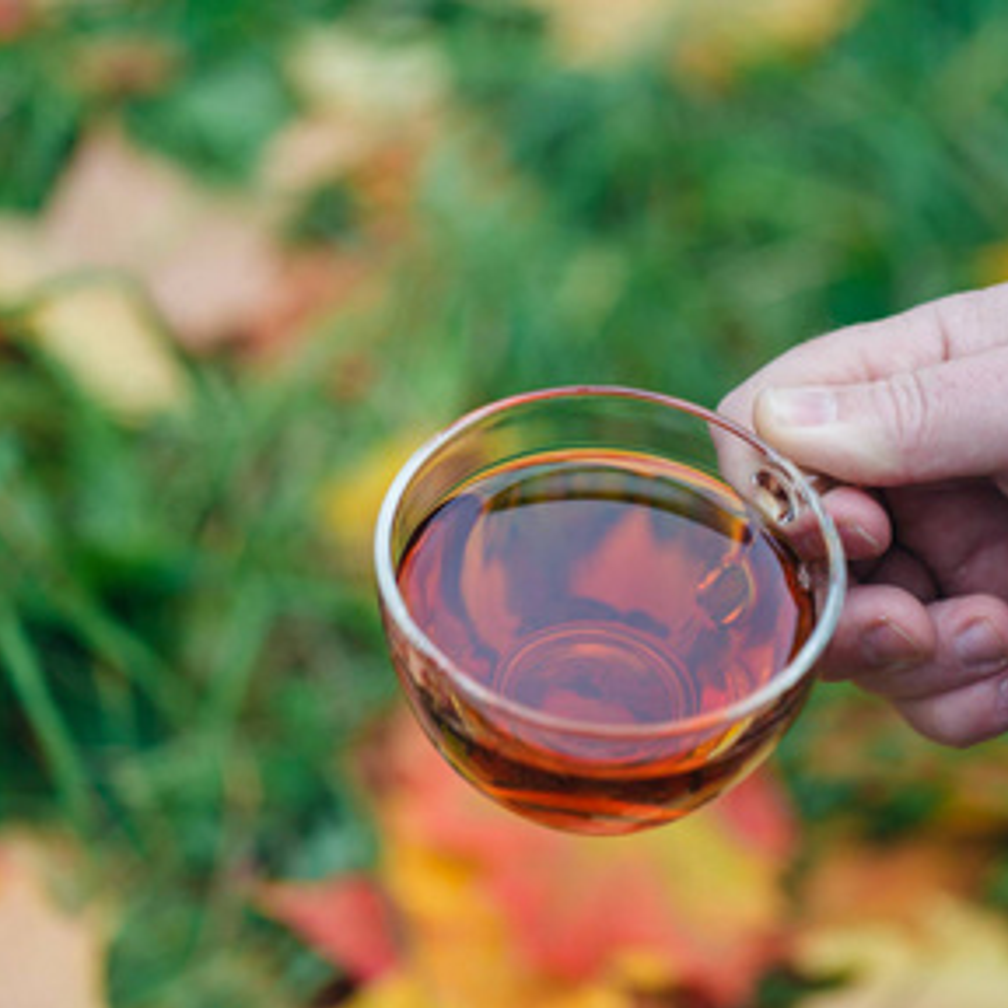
The glass cup at x=603, y=603 width?
Around 3.6 inches
